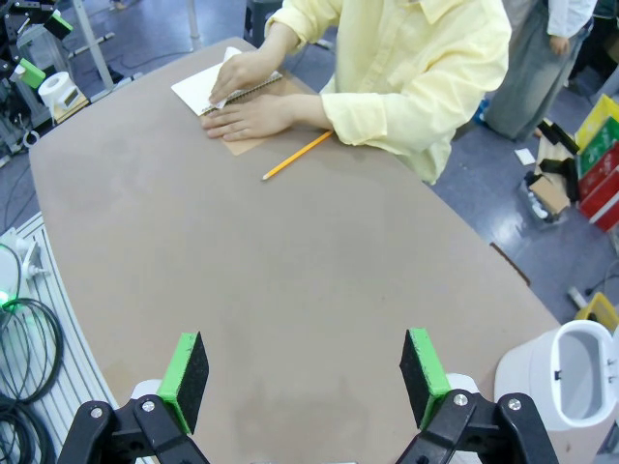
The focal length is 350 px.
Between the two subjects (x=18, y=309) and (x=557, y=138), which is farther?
(x=557, y=138)

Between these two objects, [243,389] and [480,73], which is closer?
[243,389]

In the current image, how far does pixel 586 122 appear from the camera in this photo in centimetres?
184.1

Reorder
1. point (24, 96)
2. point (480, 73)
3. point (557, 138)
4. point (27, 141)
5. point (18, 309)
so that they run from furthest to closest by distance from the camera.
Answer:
1. point (557, 138)
2. point (27, 141)
3. point (24, 96)
4. point (18, 309)
5. point (480, 73)

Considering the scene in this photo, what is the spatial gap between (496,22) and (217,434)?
766mm

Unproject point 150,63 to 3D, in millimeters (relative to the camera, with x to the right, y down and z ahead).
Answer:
(-1168, -1304, 2160)

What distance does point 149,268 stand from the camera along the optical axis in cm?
49.0

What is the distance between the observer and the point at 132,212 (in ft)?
1.754

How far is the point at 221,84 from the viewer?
23.95 inches

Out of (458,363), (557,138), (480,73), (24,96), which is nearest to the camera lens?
(458,363)

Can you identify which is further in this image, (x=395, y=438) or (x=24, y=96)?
(x=24, y=96)

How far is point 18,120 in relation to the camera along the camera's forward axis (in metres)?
1.601

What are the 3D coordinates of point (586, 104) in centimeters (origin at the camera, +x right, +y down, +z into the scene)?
(262.2, -129.2, 239.4)

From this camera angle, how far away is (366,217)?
54.9 centimetres

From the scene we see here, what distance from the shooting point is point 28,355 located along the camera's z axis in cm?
52.5

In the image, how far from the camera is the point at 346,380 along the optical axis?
43.0cm

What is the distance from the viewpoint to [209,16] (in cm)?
255.7

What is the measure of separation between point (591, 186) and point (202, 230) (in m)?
2.220

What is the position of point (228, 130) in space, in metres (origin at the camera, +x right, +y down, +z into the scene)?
(-0.147, -0.202, 0.605)

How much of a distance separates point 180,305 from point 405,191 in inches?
15.85

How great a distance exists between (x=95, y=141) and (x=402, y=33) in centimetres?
64.6

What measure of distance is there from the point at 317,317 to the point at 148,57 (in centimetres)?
259.6

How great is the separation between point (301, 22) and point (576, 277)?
73.46 inches
